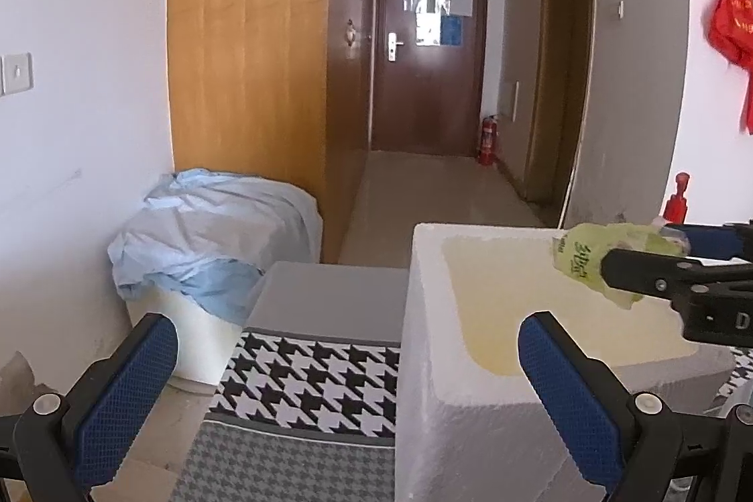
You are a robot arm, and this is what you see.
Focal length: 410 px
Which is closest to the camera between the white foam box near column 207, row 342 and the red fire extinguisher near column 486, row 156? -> The white foam box.
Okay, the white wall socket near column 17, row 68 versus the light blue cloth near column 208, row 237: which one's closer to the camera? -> The white wall socket.
